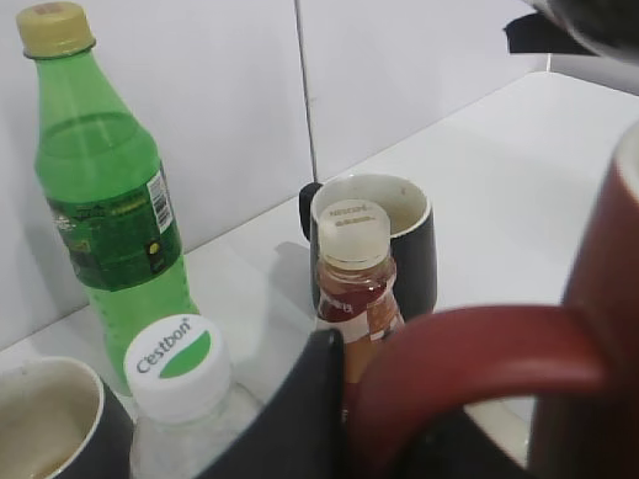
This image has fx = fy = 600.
### Please report the distance between the lens and the small brown bottle @ (353, 278).
~27.5 cm

### Length of the straight line joining the small brown bottle @ (353, 278) and the green bottle @ (102, 186)?
~13.8 cm

### Checking: how far is point (571, 393) from my camera right now?
~7.1 cm

### Camera-to-green bottle @ (102, 186) range?
~31.2 cm

### How far from the camera would you say point (148, 159) is?
~32.7 cm

### Quick one: depth of point (491, 365)?
~7.1 cm

### Say how much deeper point (537, 104) sits than point (393, 377).
~63.3 cm

